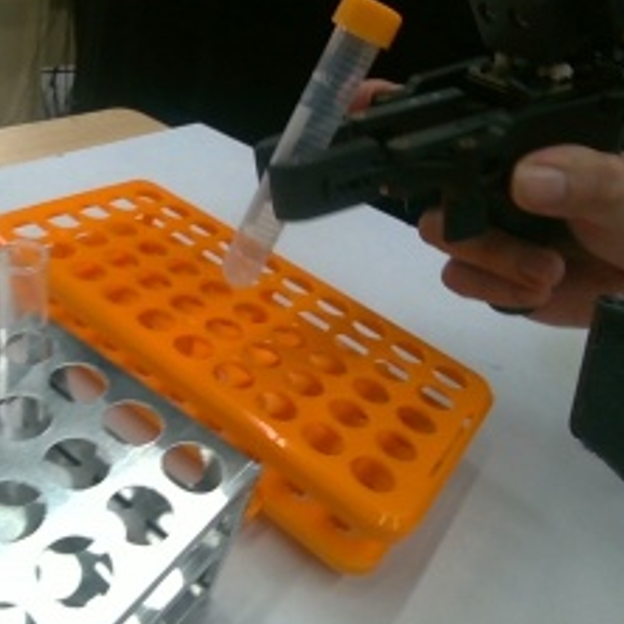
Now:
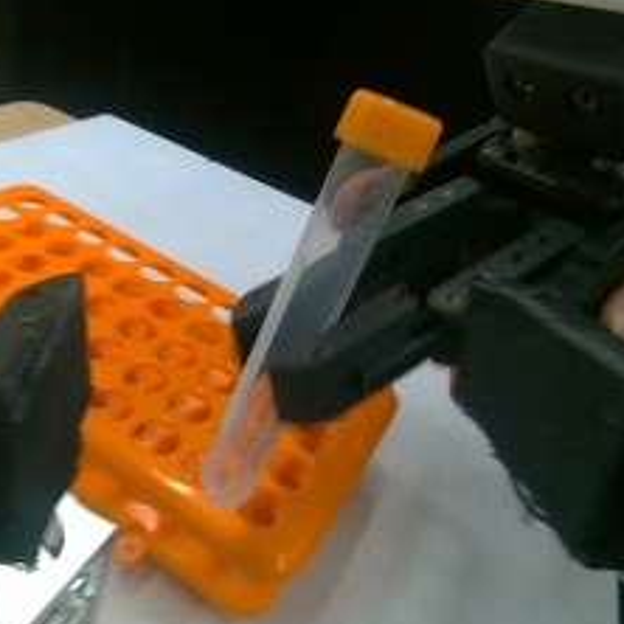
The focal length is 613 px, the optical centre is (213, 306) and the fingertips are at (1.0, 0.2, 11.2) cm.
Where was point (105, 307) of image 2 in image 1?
[220, 294]
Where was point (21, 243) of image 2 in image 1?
[142, 230]
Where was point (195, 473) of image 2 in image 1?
[313, 440]
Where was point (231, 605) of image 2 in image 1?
[340, 562]
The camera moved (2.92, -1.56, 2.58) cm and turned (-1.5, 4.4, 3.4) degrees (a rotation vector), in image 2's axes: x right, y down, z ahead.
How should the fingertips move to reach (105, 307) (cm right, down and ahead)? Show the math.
Match in image 1: (220, 294)
Lens distortion: small
Corrected for the turn = (220, 294) rotated by (1.5, -4.4, -3.4) degrees = (172, 279)
Disparity in x = 172 - 105 = 67 px
Pixels from centre = 172 - 213 = -41 px
Depth = (focal length * move right - pixels from centre * move ahead) / disparity = (613 * 2.92 - (-41) * 2.58) / 67 = (1789.96 - (-105.78)) / 67 = 1895.74 / 67 = 28.3 cm
Right of the camera = (x - centre x) * depth / focal length = (105 - 213) * 28.3 / 613 = -5.0 cm
Down from the camera = (y - centre y) * depth / focal length = (307 - 306) * 28.3 / 613 = 0.0 cm
Offset = (right, down, depth) - fingertips = (-5.0, 0.0, 28.3) - (1.0, 0.2, 11.2) = (-6.0, -0.2, 17.1) cm
If I closed now, would that point be between the fingertips? no
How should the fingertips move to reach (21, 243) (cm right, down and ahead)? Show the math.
Match in image 1: (142, 230)
Lens distortion: small
Corrected for the turn = (142, 230) rotated by (1.5, -4.4, -3.4) degrees = (88, 218)
Disparity in x = 88 - 21 = 67 px
Pixels from centre = 88 - 213 = -125 px
Depth = (focal length * move right - pixels from centre * move ahead) / disparity = (613 * 2.92 - (-125) * 2.58) / 67 = (1789.96 - (-322.5)) / 67 = 2112.46 / 67 = 31.5 cm
Right of the camera = (x - centre x) * depth / focal length = (21 - 213) * 31.5 / 613 = -9.9 cm
Down from the camera = (y - centre y) * depth / focal length = (243 - 306) * 31.5 / 613 = -3.2 cm
Offset = (right, down, depth) - fingertips = (-9.9, -3.2, 31.5) - (1.0, 0.2, 11.2) = (-10.9, -3.4, 20.3) cm
If I closed now, would that point be between the fingertips? no
